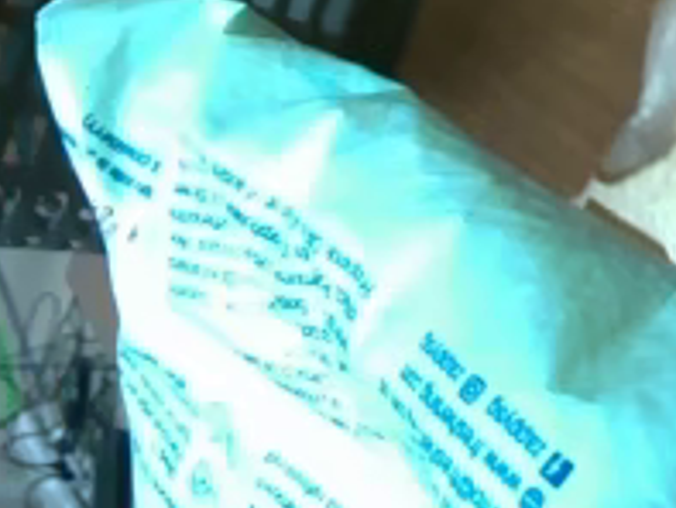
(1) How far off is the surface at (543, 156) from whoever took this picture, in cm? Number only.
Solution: 54.1
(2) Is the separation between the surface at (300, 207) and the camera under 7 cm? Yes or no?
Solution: No.
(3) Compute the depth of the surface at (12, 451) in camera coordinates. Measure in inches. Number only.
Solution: 116.8
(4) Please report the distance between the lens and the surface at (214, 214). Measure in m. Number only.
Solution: 0.107
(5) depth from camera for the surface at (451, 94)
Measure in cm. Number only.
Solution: 61.3
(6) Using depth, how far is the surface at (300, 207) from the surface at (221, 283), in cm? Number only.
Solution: 1.3
